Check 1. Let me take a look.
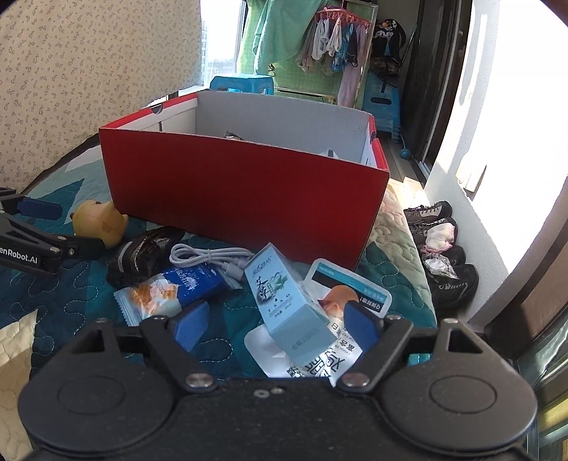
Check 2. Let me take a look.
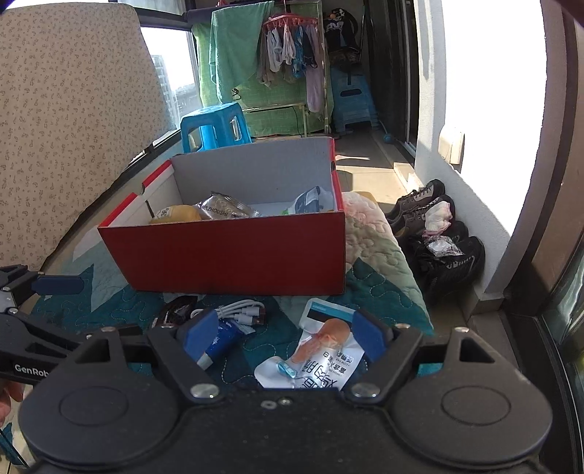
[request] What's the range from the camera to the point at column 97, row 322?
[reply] roughly 295 millimeters
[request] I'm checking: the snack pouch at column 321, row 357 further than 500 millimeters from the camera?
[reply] no
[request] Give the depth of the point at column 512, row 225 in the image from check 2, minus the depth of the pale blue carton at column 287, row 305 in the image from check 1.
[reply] 293 millimeters
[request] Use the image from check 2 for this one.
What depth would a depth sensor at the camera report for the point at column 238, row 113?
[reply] roughly 1419 millimeters
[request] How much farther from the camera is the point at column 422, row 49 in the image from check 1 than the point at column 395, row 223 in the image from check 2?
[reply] 507 millimeters
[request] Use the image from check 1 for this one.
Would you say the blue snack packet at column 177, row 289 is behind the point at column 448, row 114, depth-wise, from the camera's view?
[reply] no
